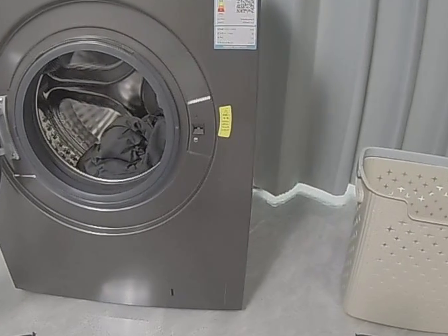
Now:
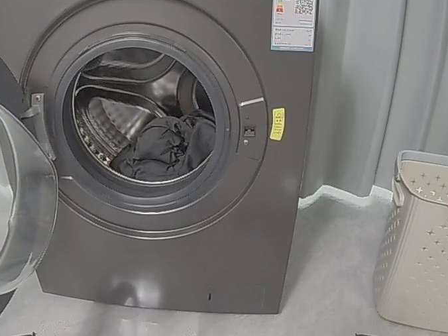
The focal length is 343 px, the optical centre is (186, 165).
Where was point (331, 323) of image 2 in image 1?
[296, 320]
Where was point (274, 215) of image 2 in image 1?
[230, 211]
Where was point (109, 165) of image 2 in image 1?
[75, 164]
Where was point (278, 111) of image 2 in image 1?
[225, 109]
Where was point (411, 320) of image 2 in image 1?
[377, 317]
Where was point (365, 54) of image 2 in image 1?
[335, 52]
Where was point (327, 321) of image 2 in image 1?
[292, 318]
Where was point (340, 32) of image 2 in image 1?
[310, 33]
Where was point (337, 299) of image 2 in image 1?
[303, 296]
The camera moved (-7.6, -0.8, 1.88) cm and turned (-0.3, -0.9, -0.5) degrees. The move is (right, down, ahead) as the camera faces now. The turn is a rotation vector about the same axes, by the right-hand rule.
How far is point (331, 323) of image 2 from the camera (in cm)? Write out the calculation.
In image 1: (296, 320)
Lens distortion: too large to triangulate
Estimated depth ≈ 73.8 cm
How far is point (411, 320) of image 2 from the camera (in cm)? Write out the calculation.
In image 1: (377, 317)
Lens distortion: too large to triangulate
Estimated depth ≈ 68.3 cm
